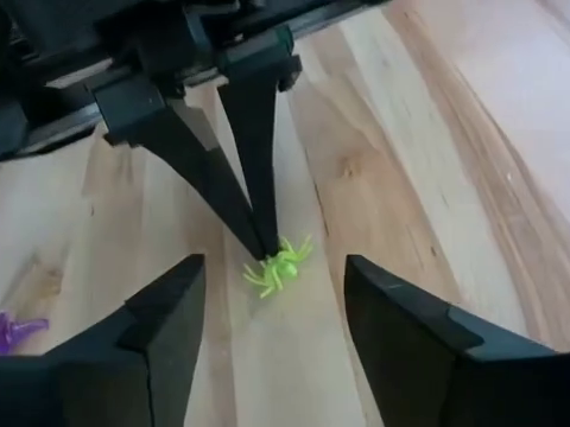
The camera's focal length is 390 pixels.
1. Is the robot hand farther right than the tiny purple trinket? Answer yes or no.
yes
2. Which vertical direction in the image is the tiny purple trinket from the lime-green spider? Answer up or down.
down
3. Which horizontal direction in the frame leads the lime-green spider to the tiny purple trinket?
left
